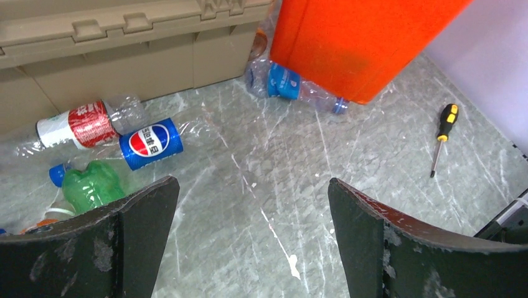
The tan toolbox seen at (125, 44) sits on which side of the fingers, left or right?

left

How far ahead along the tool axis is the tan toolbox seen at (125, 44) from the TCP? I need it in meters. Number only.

0.206

